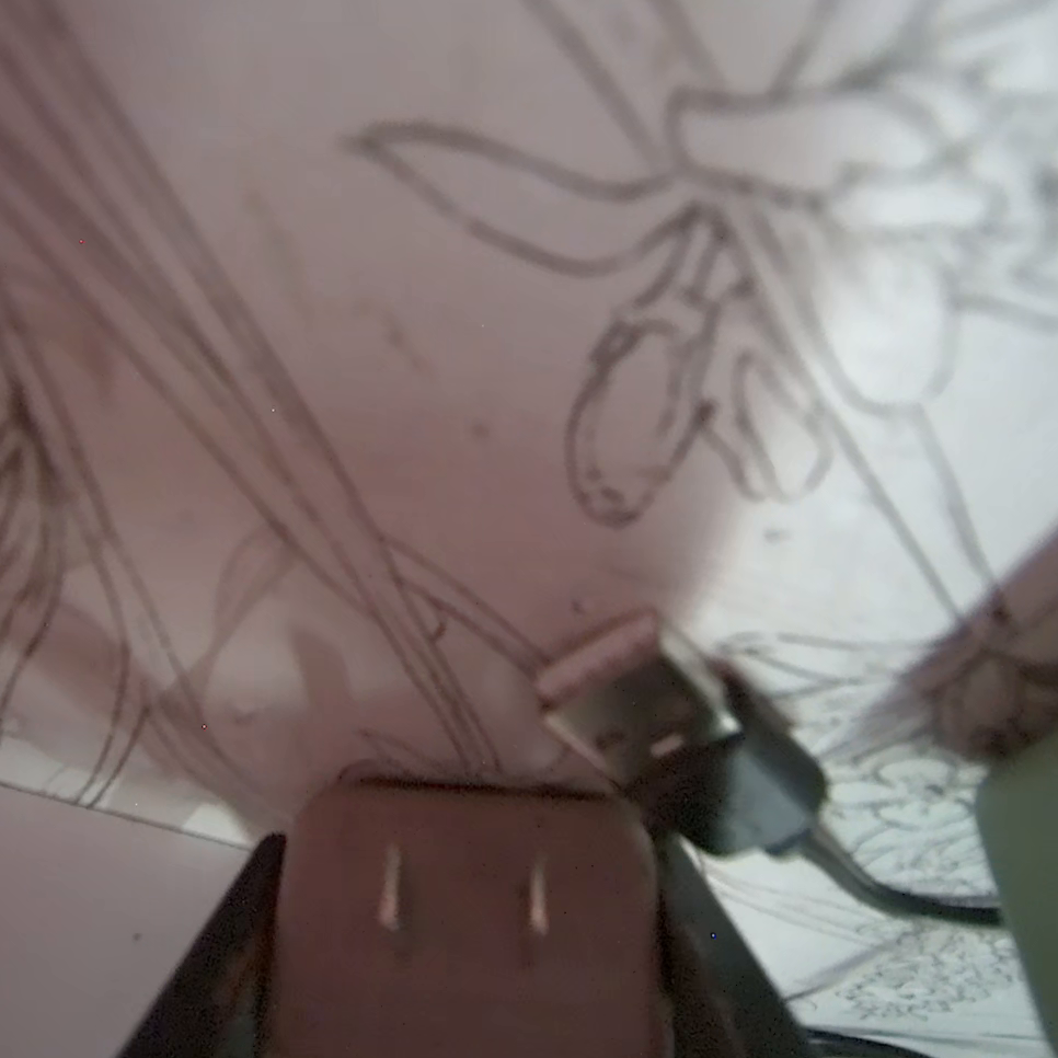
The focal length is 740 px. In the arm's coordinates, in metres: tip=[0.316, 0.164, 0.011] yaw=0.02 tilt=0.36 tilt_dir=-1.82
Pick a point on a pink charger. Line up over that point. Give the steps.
Pink charger: at (459, 938)
Going straight down, the gripper lands at: (472, 825)
Offset right in the picture ≈ 0.000 m
Offset up in the picture ≈ 0.017 m (measured in the arm's xy plane; from this camera angle, the point appears below the landing spot)
Picture right, in the arm's axes = (cos(yaw), sin(yaw)) = (cos(0.02), sin(0.02)) = (1.000, 0.020)
Picture up, in the arm's axes = (-sin(yaw), cos(yaw)) = (-0.020, 1.000)
Move = offset right × picture right + offset up × picture up = 0.000 × (1.000, 0.020) + 0.017 × (-0.020, 1.000) = (0.000, 0.017) m
New position = tip + move = (0.316, 0.164) + (0.000, 0.017) = (0.316, 0.181) m
Length of the move = √(0.000² + 0.017²) = 0.017 m
Lined up before the move (within 0.02 m)? 0.017 < 0.02, so yes
